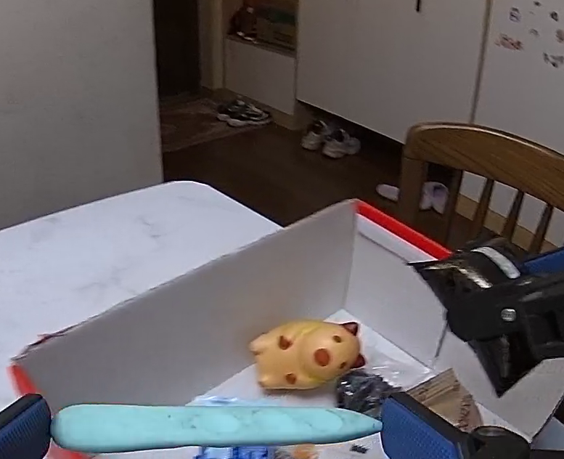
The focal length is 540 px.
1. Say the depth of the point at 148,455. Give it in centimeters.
32.5 cm
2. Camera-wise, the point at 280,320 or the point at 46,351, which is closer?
the point at 46,351
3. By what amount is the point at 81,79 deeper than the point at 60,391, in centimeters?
88.3 cm
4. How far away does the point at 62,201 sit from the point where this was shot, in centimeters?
125.5 cm
